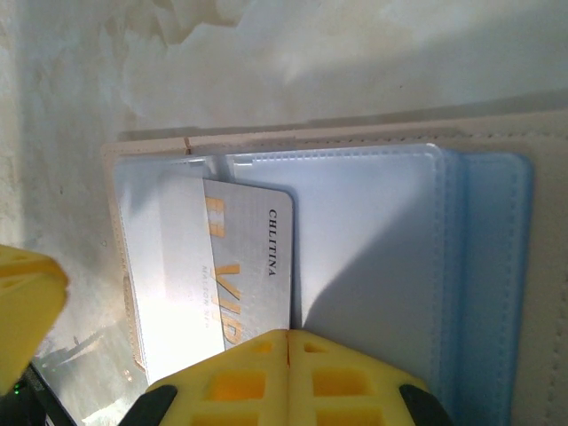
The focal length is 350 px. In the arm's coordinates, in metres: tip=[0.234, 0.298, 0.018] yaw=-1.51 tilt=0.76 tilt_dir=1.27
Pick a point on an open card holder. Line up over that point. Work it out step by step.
Open card holder: pixel (497, 267)
Spot straight below the gripper: (304, 337)
Offset right in the picture ≈ 0.045 m
Offset up in the picture ≈ 0.032 m
Picture right, in the arm's axes = (cos(yaw), sin(yaw)) = (cos(-1.51), sin(-1.51)) = (0.061, -0.998)
Picture up, in the arm's axes = (-sin(yaw), cos(yaw)) = (0.998, 0.061)
Move = offset right × picture right + offset up × picture up = 0.045 × (0.061, -0.998) + 0.032 × (0.998, 0.061) = (0.035, -0.043) m
New position = tip + move = (0.234, 0.298) + (0.035, -0.043) = (0.269, 0.255) m
Distance to move = √(0.035² + (-0.043)²) = 0.055 m
Lined up already (within 0.02 m)? 0.055 ≥ 0.02, so no
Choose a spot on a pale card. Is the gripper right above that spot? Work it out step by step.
Pale card: pixel (244, 257)
Spot straight below the gripper: (304, 337)
Offset right in the picture ≈ -0.015 m
Offset up in the picture ≈ 0.023 m
Picture right, in the arm's axes = (cos(yaw), sin(yaw)) = (cos(-1.51), sin(-1.51)) = (0.061, -0.998)
Picture up, in the arm's axes = (-sin(yaw), cos(yaw)) = (0.998, 0.061)
Move = offset right × picture right + offset up × picture up = -0.015 × (0.061, -0.998) + 0.023 × (0.998, 0.061) = (0.022, 0.016) m
New position = tip + move = (0.234, 0.298) + (0.022, 0.016) = (0.256, 0.314) m
Distance to move = √(0.022² + 0.016²) = 0.027 m
Lined up (within 0.02 m)? 0.027 ≥ 0.02, so no
